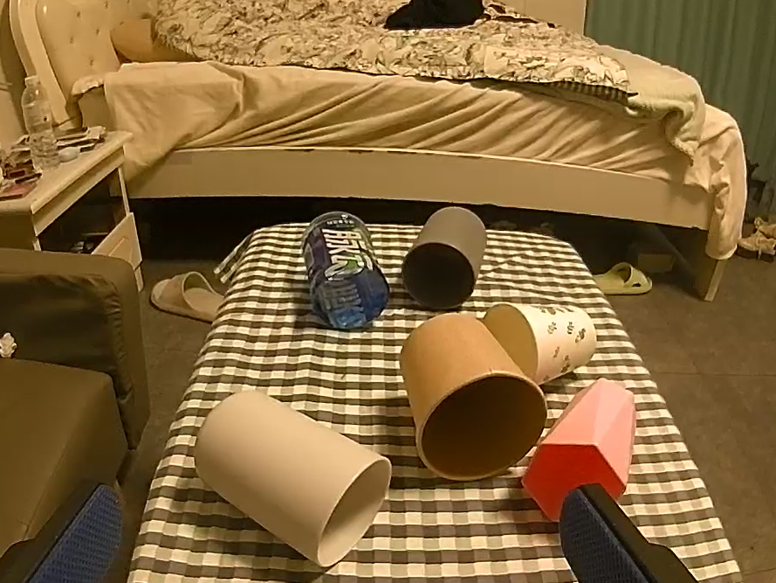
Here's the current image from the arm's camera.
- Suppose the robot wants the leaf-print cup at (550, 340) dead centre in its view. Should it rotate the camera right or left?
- Right
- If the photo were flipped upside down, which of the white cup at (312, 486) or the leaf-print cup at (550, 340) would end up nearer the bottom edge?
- The leaf-print cup
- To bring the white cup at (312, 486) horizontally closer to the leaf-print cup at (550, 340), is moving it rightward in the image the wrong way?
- No
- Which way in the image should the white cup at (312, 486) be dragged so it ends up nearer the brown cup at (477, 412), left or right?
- Right
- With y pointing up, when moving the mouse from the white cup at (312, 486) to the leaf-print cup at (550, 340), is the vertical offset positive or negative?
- Positive
